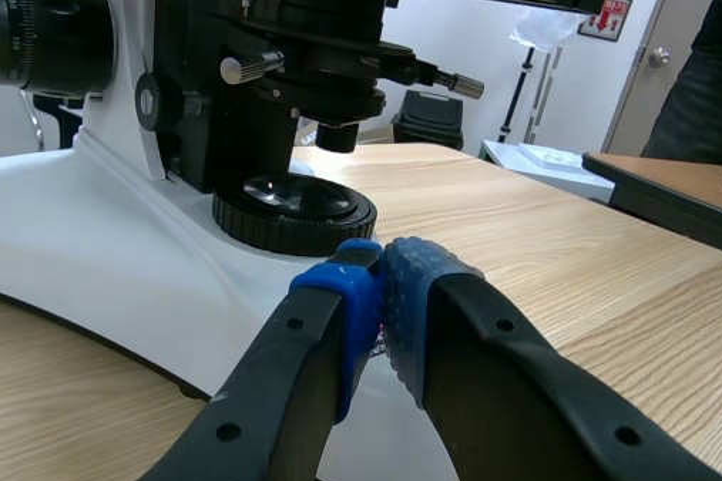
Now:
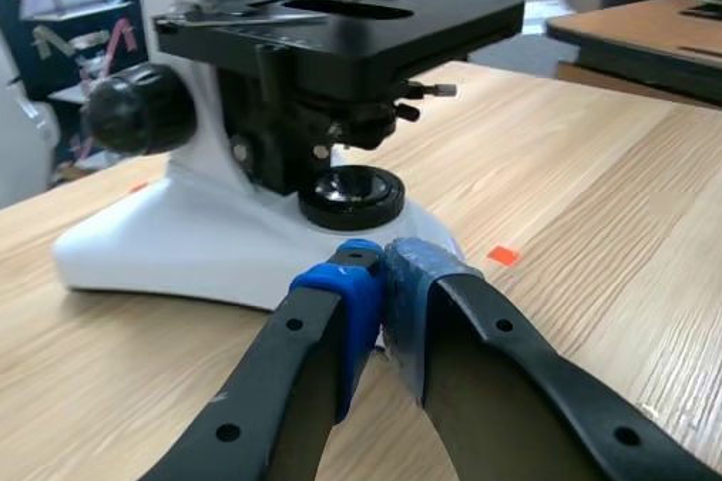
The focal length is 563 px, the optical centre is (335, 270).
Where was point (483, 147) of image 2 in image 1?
[498, 241]
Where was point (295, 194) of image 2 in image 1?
[213, 192]
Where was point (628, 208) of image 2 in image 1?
[676, 350]
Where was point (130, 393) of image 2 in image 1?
out of view
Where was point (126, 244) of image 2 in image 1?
out of view
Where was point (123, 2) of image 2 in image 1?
hidden
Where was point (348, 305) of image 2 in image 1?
on the gripper
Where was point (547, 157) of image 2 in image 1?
[575, 269]
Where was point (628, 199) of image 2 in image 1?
[676, 340]
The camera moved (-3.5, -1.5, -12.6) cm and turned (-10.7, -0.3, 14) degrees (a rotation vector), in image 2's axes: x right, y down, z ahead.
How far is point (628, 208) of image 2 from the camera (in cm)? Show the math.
Same point in image 1: (676, 350)
Lens distortion: small
With the camera's turn undone = (676, 350) rotated by (10.7, 0.3, -14) degrees = (678, 160)
Disparity in x = 678 − 628 = 50 px
Pixels from centre = 678 − 335 = 343 px
Depth = (focal length × move right − pixels from centre × move ahead) ÷ disparity = (563 × (-3.5) − 343 × (-12.6)) ÷ 50 = (-1970.5 − (-4321.8)) ÷ 50 = 2351.3 ÷ 50 = 47.0 cm
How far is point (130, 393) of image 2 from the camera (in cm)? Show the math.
Same point in image 1: out of view, so can't triangulate
Estimated depth ≈ 32.4 cm
